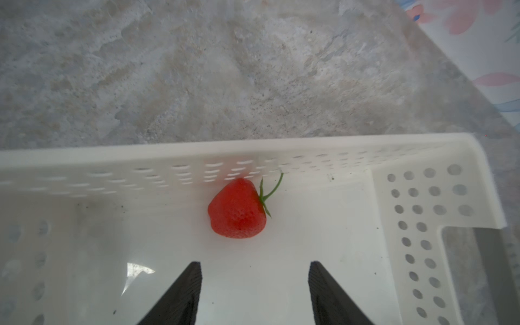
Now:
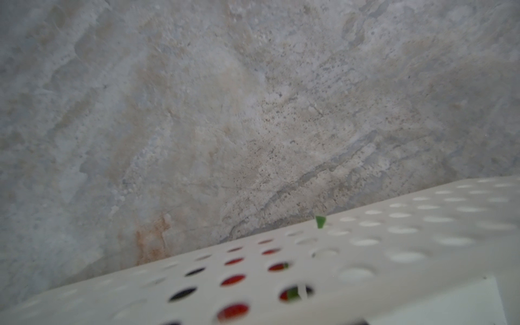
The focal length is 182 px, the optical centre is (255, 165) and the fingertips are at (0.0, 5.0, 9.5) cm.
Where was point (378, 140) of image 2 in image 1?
[321, 135]
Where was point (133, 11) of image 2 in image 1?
[167, 18]
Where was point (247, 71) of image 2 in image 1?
[243, 75]
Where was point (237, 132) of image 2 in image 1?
[232, 113]
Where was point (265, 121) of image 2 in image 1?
[252, 109]
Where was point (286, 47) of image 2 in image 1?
[269, 66]
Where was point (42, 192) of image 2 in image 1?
[82, 128]
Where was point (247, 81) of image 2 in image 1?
[242, 82]
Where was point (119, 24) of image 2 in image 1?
[157, 24]
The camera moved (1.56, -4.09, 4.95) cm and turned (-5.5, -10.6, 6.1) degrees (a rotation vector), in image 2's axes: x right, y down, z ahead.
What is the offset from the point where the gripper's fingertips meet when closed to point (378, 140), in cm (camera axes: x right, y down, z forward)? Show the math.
Same point in image 1: (321, 135)
Lens distortion: small
With the camera's turn undone = (321, 135) rotated by (5.5, 10.6, -6.1) degrees = (359, 103)
Shift in y = 103 − 140 = -37 px
Pixels from centre = 103 − 165 = -62 px
Depth = (focal length × move down − pixels from centre × move ahead) / shift = (182 × (-4.09) − (-62) × 4.95) / (-37) = (-744.38 − (-306.9)) / (-37) = -437.48 / (-37) = 11.8 cm
Right of the camera = (x − centre x) × depth / focal length = (378 − 255) × 11.8 / 182 = 8.0 cm
Down from the camera = (y − centre y) × depth / focal length = (140 − 165) × 11.8 / 182 = -1.6 cm
From the fingertips = (right, down, depth) − fingertips = (8.0, -1.6, 11.8) − (0.0, 5.0, 9.5) = (8.0, -6.6, 2.3) cm
Is that point where the fingertips would close? no
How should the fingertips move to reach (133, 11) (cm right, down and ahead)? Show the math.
Same point in image 1: (167, 18)
Lens distortion: small
With the camera's turn undone = (167, 18) rotated by (5.5, 10.6, -6.1) degrees = (185, 9)
Shift in x = 185 − 133 = 52 px
Pixels from centre = 185 − 255 = -70 px
Depth = (focal length × move right − pixels from centre × move ahead) / shift = (182 × 1.56 − (-70) × 4.95) / 52 = (283.92 − (-346.5)) / 52 = 630.42 / 52 = 12.1 cm
Right of the camera ≈ -8.2 cm
Down from the camera ≈ -9.6 cm
From the fingertips = (right, down, depth) − fingertips = (-8.2, -9.6, 12.1) − (0.0, 5.0, 9.5) = (-8.2, -14.6, 2.6) cm
Is that point where the fingertips would close? no
